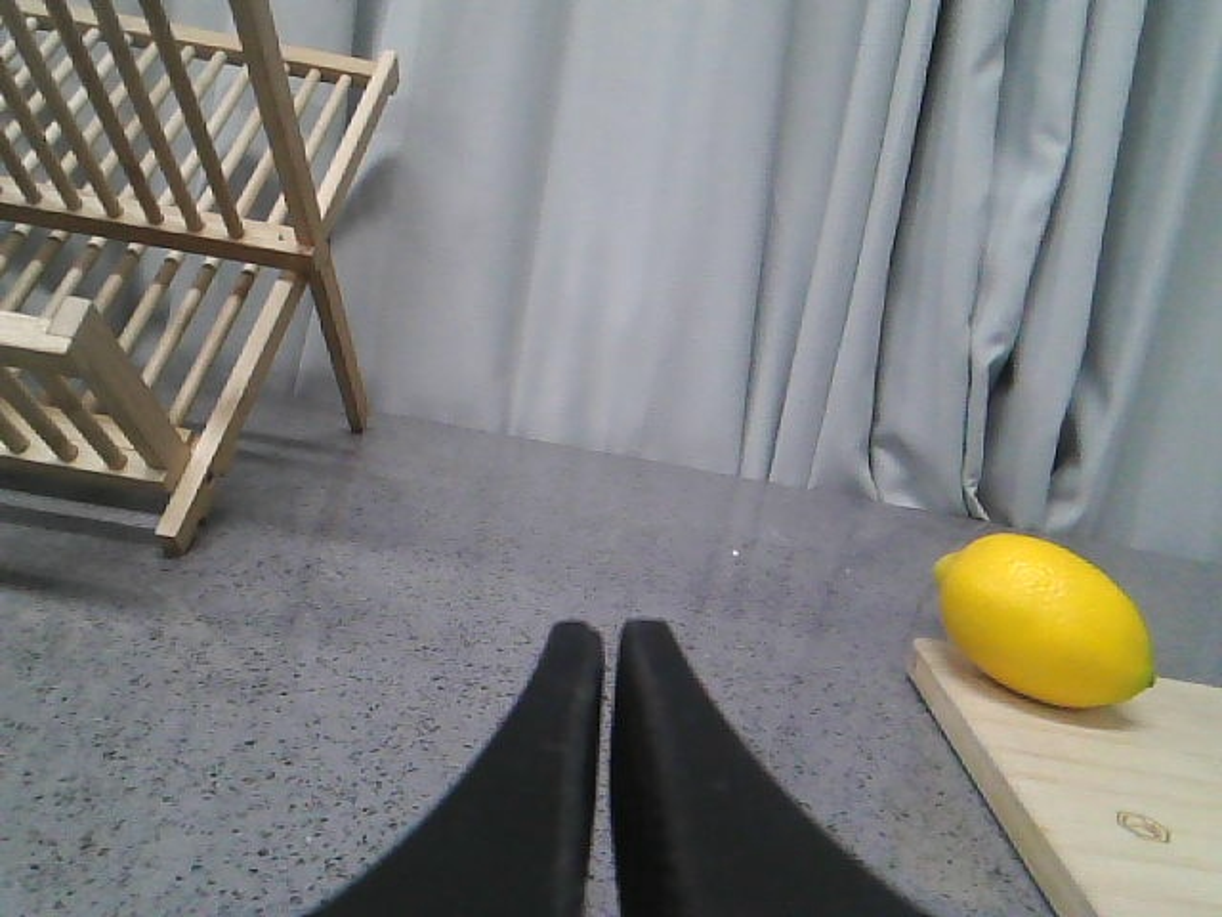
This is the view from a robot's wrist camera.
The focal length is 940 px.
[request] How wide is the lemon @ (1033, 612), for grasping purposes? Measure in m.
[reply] 0.062
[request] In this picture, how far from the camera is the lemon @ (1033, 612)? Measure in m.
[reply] 0.384
